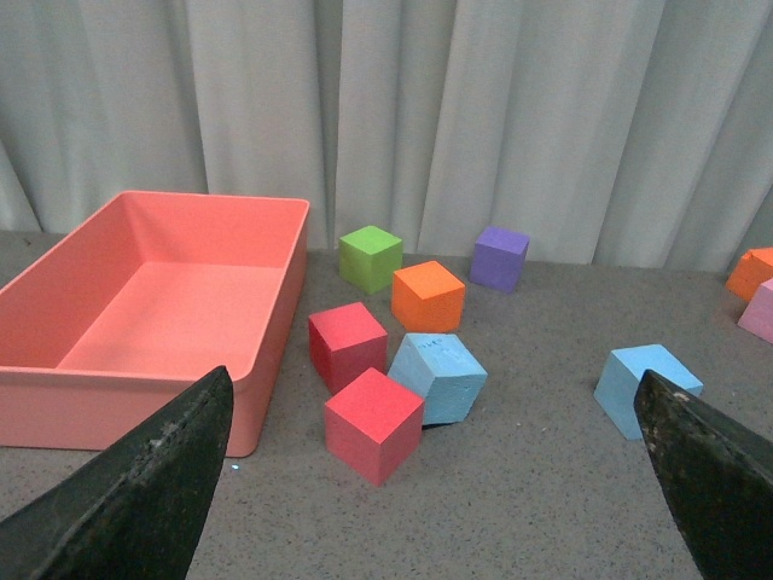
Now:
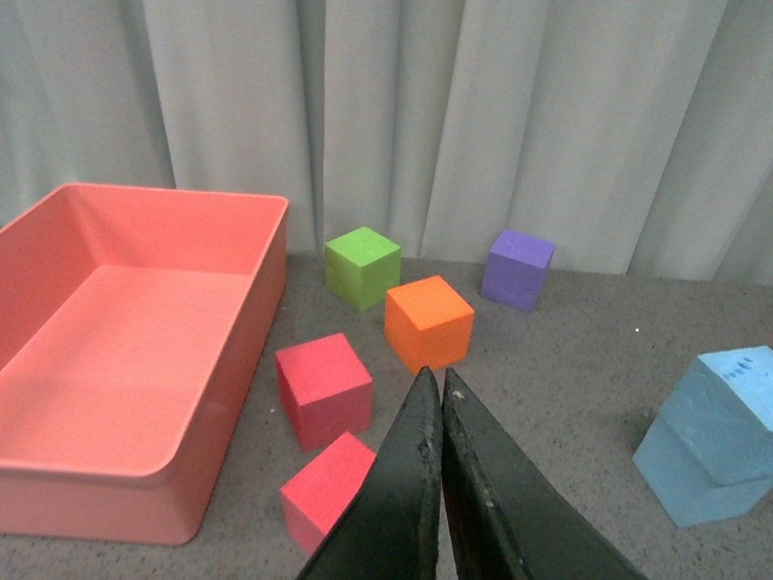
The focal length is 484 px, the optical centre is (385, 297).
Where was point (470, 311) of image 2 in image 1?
[462, 285]
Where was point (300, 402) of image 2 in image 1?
[332, 349]
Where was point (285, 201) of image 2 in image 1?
[307, 203]
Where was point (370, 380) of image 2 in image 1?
[386, 333]
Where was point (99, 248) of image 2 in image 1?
[146, 246]
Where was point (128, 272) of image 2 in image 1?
[170, 267]
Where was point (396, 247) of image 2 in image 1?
[399, 240]
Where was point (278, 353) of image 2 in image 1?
[311, 317]
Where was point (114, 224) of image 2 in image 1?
[160, 225]
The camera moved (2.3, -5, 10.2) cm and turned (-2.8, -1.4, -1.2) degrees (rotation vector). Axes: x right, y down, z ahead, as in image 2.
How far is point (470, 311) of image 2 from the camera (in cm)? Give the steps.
In image 1: (462, 285)
Lens distortion: small
Corrected for the turn = (462, 285) rotated by (2.8, 1.4, 1.2) degrees = (475, 263)
Shift in y = 263 − 311 = -48 px
Pixels from centre = 263 − 297 = -34 px
Depth = (focal length × move down − pixels from centre × move ahead) ÷ shift = (484 × (-5) − (-34) × 10.2) ÷ (-48) = (-2420 − (-346.8)) ÷ (-48) = -2073.2 ÷ (-48) = 43.2 cm
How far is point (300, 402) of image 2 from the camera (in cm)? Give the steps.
In image 1: (332, 349)
Lens distortion: small
Corrected for the turn = (332, 349) rotated by (2.8, 1.4, 1.2) degrees = (343, 324)
Shift in y = 324 − 402 = -78 px
Pixels from centre = 324 − 297 = 27 px
Depth = (focal length × move down − pixels from centre × move ahead) ÷ shift = (484 × (-5) − 27 × 10.2) ÷ (-78) = (-2420 − 275.4) ÷ (-78) = -2695.4 ÷ (-78) = 34.6 cm
